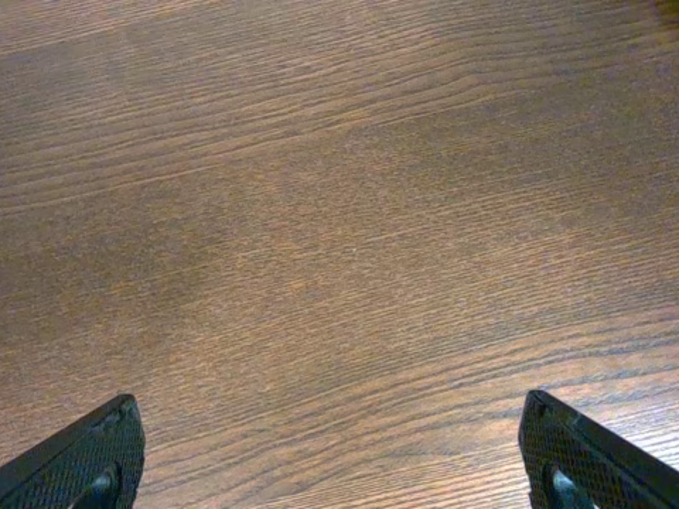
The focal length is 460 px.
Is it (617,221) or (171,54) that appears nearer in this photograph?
(617,221)

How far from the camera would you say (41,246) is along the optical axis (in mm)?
245

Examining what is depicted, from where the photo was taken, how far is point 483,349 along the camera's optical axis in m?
0.221

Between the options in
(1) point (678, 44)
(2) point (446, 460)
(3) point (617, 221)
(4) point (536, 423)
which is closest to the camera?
(4) point (536, 423)

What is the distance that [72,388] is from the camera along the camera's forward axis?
0.740 ft

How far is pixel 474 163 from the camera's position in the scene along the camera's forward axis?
24.5 cm

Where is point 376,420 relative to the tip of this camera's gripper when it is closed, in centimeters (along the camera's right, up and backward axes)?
(1.9, -4.4, -12.0)

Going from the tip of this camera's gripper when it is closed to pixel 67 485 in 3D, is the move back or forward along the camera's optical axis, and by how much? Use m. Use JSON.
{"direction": "back", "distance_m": 0.027}

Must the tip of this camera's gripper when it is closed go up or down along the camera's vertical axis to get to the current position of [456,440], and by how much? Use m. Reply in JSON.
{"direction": "down", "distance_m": 0.052}

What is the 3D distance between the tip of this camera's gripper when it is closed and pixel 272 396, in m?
0.133

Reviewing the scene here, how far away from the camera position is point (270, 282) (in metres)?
0.234

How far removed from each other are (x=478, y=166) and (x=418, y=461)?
0.151 metres

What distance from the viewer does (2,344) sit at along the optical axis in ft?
0.763

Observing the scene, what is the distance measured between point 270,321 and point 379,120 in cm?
12.3

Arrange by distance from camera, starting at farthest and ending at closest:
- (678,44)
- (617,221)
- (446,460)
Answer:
(678,44) > (617,221) > (446,460)

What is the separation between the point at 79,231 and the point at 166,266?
0.054 meters

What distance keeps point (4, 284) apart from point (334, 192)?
0.182 meters

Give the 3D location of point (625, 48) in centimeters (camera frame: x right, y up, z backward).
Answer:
(16.1, 11.5, -25.7)

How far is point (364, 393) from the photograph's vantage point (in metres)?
0.219

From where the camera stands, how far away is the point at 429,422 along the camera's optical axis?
0.704ft

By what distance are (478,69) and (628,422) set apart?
0.195m

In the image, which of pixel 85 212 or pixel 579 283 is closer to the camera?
pixel 579 283

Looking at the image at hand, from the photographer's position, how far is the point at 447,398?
217 mm

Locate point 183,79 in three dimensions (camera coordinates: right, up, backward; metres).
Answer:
(-0.091, 0.102, -0.265)

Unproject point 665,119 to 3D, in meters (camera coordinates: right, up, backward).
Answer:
(0.175, 0.072, -0.245)

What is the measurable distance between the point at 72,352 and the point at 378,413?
15.6cm

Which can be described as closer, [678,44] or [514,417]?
[514,417]
